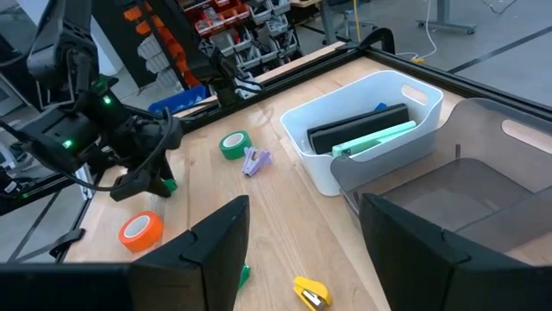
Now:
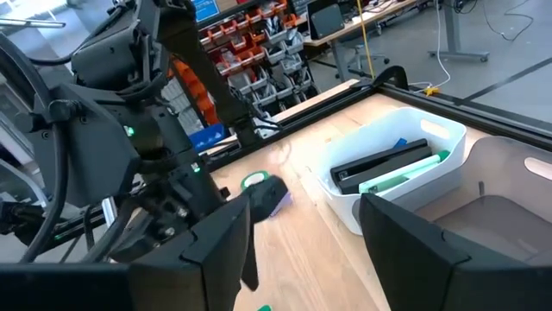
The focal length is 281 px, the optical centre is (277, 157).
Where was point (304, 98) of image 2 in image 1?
[289, 60]
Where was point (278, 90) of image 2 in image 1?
[262, 53]
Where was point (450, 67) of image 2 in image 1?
[437, 39]
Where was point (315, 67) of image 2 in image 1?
[302, 32]
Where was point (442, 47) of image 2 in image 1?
[431, 16]
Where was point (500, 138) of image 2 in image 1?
[481, 101]
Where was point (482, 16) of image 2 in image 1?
out of view
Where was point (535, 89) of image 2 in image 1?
[515, 65]
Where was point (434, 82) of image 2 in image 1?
[420, 53]
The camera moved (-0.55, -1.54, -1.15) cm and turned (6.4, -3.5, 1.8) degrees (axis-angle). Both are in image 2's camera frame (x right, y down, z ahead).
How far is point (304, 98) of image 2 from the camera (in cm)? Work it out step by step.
In image 1: (289, 60)
Lens distortion: small
Corrected for the turn = (289, 60) rotated by (-6.4, 3.5, -1.8) degrees = (303, 93)
Disparity in y = 93 - 98 = -5 px, too small to triangulate
Depth by eye ~ 240.4 cm
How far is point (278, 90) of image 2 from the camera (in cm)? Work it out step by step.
In image 1: (262, 53)
Lens distortion: small
Corrected for the turn = (262, 53) rotated by (-6.4, 3.5, -1.8) degrees = (277, 88)
Disparity in y = 88 - 90 = -2 px, too small to triangulate
Depth by eye ~ 236.5 cm
